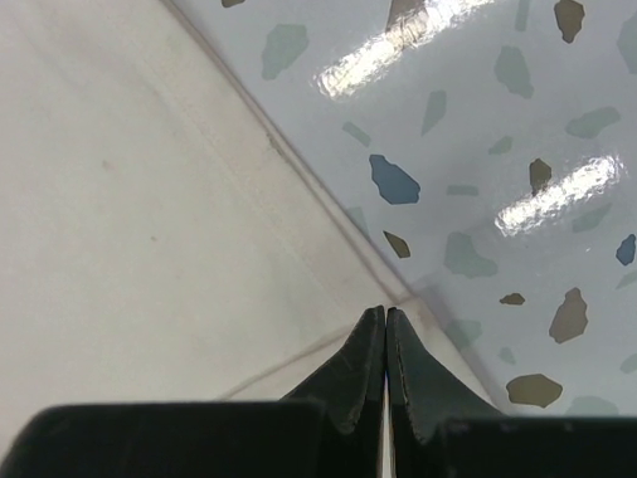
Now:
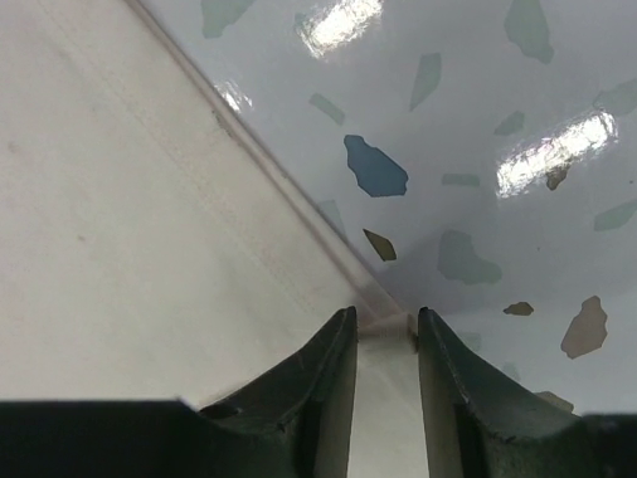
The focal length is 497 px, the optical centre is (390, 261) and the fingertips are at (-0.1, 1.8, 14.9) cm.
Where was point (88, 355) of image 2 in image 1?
[150, 341]
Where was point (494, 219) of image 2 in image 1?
[489, 223]
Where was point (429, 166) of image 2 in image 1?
[437, 179]
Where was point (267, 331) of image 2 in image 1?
[302, 318]
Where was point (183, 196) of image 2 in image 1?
[239, 203]
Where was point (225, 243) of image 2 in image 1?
[271, 242]
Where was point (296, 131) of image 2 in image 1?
[331, 151]
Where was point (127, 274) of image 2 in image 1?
[189, 269]
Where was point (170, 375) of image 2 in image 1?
[218, 360]
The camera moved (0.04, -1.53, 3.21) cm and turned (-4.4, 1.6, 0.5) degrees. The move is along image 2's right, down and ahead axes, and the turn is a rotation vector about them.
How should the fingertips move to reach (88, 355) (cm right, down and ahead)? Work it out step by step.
In image 1: (150, 341)
Lens distortion: small
Corrected for the turn = (150, 341) rotated by (4.4, -1.6, -0.5) degrees = (136, 305)
Parallax in y = 305 - 355 = -50 px
Pixels from centre = 305 - 261 = 44 px
Depth = (focal length · move down - pixels from centre · move ahead) / parallax = (497 · (-1.53) - 44 · 3.21) / (-50) = (-760.41 - 141.24) / (-50) = -901.65 / (-50) = 18.0 cm
Right of the camera ≈ -11.1 cm
Down from the camera ≈ 3.4 cm
Offset = (right, down, depth) - fingertips = (-11.1, 3.4, 18.0) - (-0.1, 1.8, 14.9) = (-11.0, 1.6, 3.1) cm
Is that point where the fingertips would close? no
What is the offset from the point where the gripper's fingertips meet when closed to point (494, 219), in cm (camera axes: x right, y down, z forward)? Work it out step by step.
In image 1: (489, 223)
Lens distortion: small
Corrected for the turn = (489, 223) rotated by (4.4, -1.6, -0.5) degrees = (475, 184)
Parallax in y = 184 - 219 = -35 px
Pixels from centre = 184 - 261 = -77 px
Depth = (focal length · move down - pixels from centre · move ahead) / parallax = (497 · (-1.53) - (-77) · 3.21) / (-35) = (-760.41 - (-247.17)) / (-35) = -513.24 / (-35) = 14.7 cm
Right of the camera = (x - centre x) · depth / focal length = (494 - 390) · 14.7 / 497 = 3.1 cm
Down from the camera = (y - centre y) · depth / focal length = (219 - 261) · 14.7 / 497 = -1.2 cm
Offset = (right, down, depth) - fingertips = (3.1, -1.2, 14.7) - (-0.1, 1.8, 14.9) = (3.2, -3.0, -0.2) cm
Is that point where the fingertips would close? no
